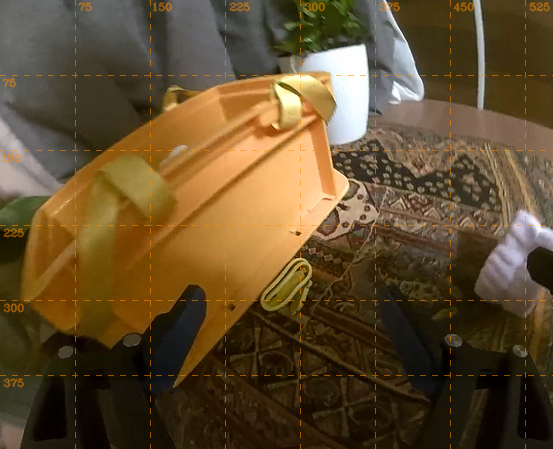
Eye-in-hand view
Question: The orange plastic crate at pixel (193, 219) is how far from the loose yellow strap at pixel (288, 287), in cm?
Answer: 9.5

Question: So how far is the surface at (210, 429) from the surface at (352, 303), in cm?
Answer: 15.3

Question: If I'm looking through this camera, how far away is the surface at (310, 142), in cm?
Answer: 23.0

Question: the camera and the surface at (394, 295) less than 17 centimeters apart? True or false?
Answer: True

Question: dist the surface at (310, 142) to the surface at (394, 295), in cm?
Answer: 17.2

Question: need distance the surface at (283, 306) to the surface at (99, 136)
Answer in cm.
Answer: 29.6

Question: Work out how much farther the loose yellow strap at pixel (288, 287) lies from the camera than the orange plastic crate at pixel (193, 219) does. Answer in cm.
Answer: 4.6

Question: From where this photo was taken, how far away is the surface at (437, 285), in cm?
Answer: 18.1

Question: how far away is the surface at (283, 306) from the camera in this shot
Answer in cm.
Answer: 19.6

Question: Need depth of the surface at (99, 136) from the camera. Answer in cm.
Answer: 25.9

